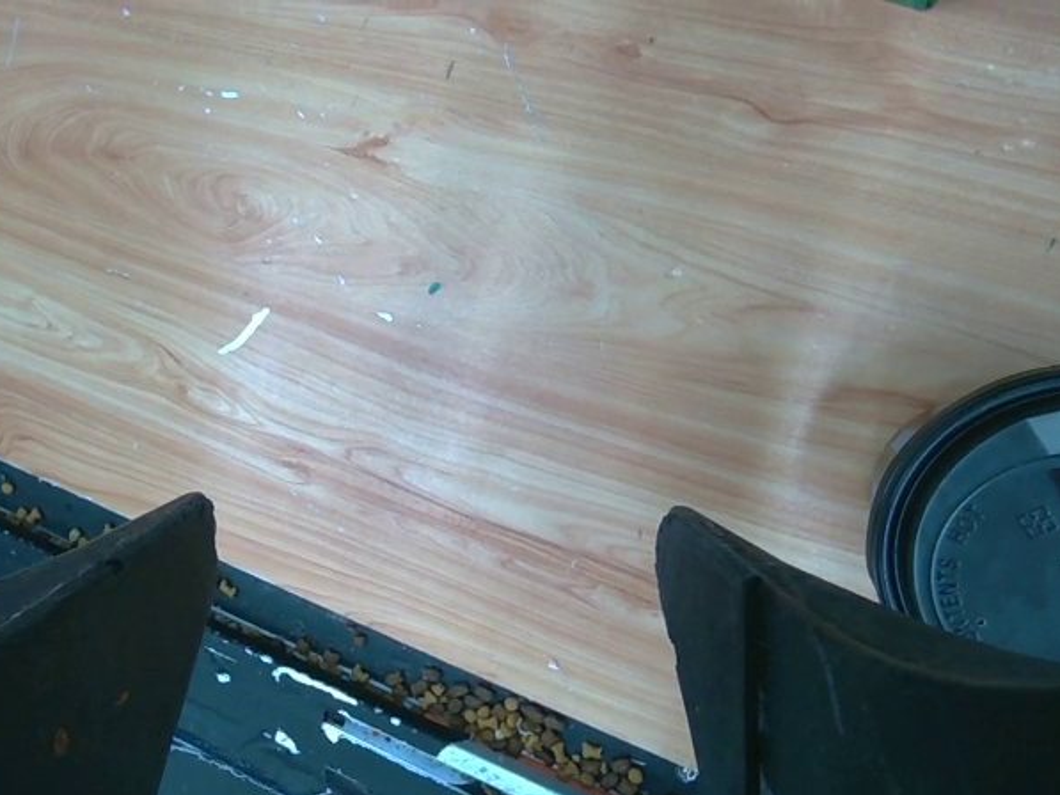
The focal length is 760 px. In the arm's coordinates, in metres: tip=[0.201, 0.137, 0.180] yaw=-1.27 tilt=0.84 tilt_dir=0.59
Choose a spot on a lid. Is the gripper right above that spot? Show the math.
Lid: pixel (1050, 497)
Spot straight below the gripper: (581, 434)
Offset right in the picture ≈ 0.124 m
Offset up in the picture ≈ -0.002 m
Picture right, in the arm's axes = (cos(yaw), sin(yaw)) = (cos(-1.27), sin(-1.27)) = (0.296, -0.955)
Picture up, in the arm's axes = (-sin(yaw), cos(yaw)) = (0.955, 0.296)
Move = offset right × picture right + offset up × picture up = 0.124 × (0.296, -0.955) + (-0.002) × (0.955, 0.296) = (0.035, -0.119) m
Target = tip + move = (0.201, 0.137) + (0.035, -0.119) = (0.236, 0.018) m
Length of the move = √(0.035² + (-0.119)²) = 0.124 m
Lined up (within 0.02 m)? 0.124 ≥ 0.02, so no
